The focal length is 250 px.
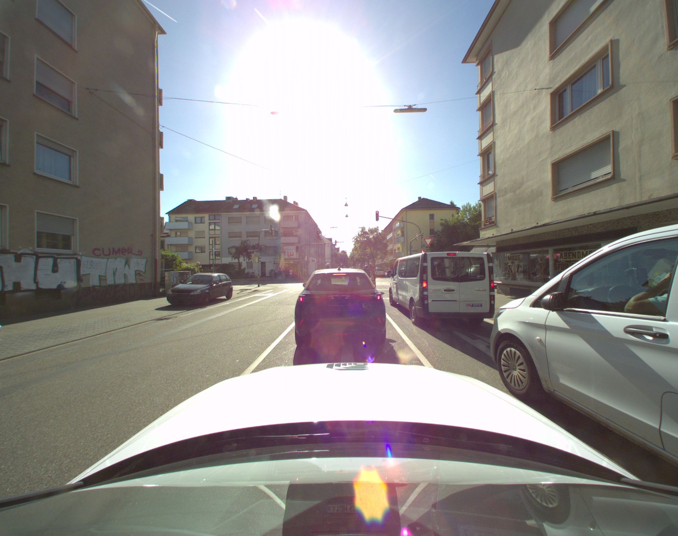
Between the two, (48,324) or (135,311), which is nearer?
(48,324)

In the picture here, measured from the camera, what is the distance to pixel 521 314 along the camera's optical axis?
296cm

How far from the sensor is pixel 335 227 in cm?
4709

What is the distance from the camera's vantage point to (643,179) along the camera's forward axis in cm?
699

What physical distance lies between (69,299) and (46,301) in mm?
722

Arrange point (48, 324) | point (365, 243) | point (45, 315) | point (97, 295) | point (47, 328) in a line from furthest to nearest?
point (365, 243) → point (97, 295) → point (45, 315) → point (48, 324) → point (47, 328)

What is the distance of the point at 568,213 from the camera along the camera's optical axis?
9.40 metres

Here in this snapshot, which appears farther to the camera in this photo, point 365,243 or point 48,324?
point 365,243

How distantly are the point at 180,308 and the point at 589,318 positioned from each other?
12606mm

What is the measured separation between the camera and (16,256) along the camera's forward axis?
8.40 metres

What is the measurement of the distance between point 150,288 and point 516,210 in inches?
771

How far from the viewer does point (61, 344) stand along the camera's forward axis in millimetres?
5718

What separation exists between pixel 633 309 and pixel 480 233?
15.1 metres

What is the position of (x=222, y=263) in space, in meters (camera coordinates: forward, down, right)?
(47.41, -0.59, -22.58)

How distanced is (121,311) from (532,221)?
56.8 ft

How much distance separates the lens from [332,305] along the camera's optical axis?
4.60m

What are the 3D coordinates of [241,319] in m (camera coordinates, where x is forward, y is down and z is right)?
(7.93, 1.65, -3.20)

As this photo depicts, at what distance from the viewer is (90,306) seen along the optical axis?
10861 millimetres

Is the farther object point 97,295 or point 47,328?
point 97,295

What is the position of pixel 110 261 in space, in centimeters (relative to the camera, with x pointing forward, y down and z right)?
(1175, -23, -1080)

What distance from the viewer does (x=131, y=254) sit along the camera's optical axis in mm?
12889

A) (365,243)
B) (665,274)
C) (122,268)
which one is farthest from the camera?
(365,243)

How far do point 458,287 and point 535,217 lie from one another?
7.71 meters
